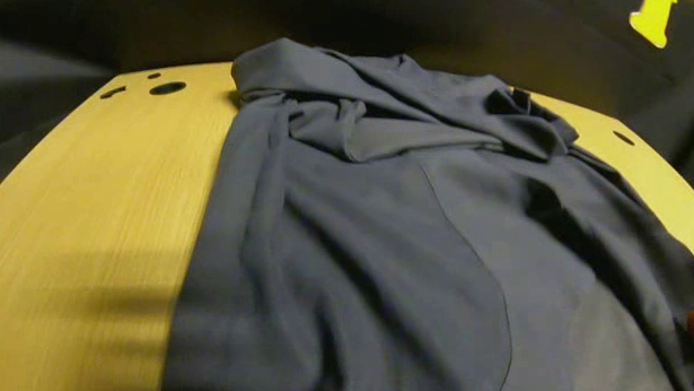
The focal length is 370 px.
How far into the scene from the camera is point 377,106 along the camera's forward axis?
354 millimetres

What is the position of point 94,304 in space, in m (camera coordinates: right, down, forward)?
(-0.154, 0.069, 0.171)

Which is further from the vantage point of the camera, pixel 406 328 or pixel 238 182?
pixel 238 182

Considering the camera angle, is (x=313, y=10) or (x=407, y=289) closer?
(x=407, y=289)

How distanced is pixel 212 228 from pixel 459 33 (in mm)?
558

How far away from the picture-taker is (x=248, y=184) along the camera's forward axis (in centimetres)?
25.8

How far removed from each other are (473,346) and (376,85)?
0.305m

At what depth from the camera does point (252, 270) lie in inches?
7.82

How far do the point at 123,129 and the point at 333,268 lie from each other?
33.4 cm

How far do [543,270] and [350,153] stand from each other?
18.6 centimetres

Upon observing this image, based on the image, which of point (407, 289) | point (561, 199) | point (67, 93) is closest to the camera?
point (407, 289)

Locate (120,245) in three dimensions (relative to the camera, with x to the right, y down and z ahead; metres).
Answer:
(-0.158, 0.034, 0.215)

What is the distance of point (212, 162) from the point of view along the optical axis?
311 mm

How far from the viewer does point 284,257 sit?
8.40 inches

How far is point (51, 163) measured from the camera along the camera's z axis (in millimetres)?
309

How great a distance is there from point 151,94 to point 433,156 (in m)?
0.406

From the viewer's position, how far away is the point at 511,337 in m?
0.182

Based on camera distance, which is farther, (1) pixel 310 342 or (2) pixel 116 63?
(2) pixel 116 63

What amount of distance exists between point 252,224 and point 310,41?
1.529 ft

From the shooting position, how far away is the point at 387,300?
0.192 metres

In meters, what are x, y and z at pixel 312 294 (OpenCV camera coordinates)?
(-0.019, 0.062, 0.192)

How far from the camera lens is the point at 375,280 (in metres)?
0.201

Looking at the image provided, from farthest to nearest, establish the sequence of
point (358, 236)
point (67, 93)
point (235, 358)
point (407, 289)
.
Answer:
point (67, 93)
point (358, 236)
point (407, 289)
point (235, 358)
